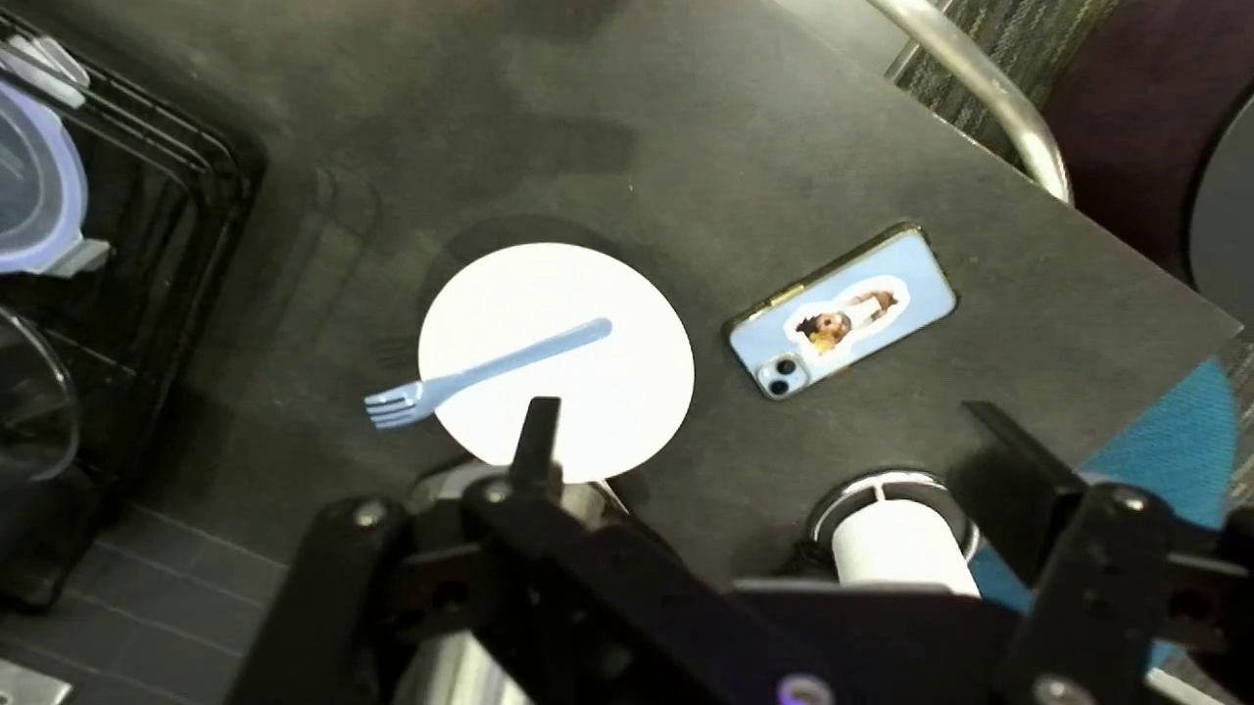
open gripper how much for the phone? Tell me briefly.
Answer:
Probably around 7.7 centimetres.
Give me the depth of the phone. Tell me briefly.
Answer:
Maybe 51.5 centimetres.
Guess the length of the phone. Tell me briefly.
Answer:
About 15.4 centimetres.
